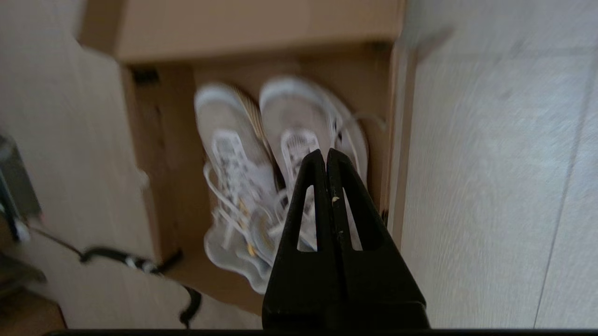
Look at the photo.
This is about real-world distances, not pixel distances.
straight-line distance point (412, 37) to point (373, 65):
5 cm
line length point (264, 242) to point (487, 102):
28 cm
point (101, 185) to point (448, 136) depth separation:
32 cm
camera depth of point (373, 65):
33 cm
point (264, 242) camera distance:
33 cm
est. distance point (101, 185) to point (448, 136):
68 cm
